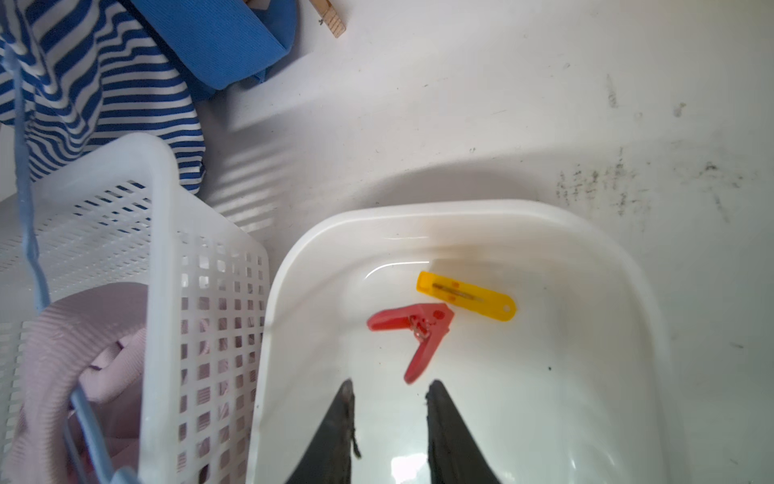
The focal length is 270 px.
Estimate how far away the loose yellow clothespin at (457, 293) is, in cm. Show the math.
Actual span ≈ 5.9 cm
Edge pixels: (417, 282), (516, 311)
Apparent span = √((516 - 417)² + (311 - 282)²) = 103 px
Depth = focal length × actual span / apparent span = 270 × 5.9 / 103 = 15.5 cm
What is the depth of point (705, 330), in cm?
13.1
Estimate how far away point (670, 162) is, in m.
0.15
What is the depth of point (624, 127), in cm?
15.8
